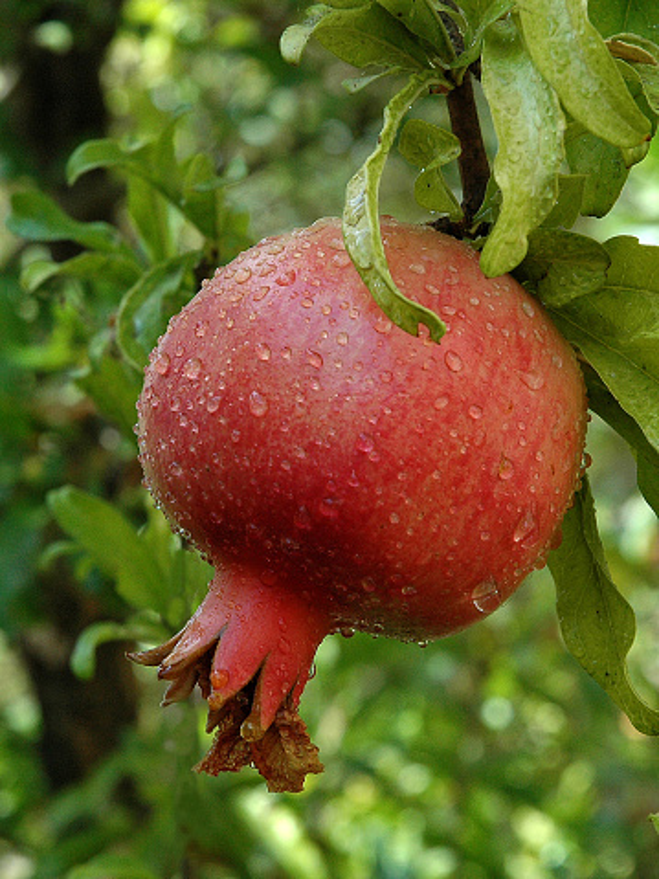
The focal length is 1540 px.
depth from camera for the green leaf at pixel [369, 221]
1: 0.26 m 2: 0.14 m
1
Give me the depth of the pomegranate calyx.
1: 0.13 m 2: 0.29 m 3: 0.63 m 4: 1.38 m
2
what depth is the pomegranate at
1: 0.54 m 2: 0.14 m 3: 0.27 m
3
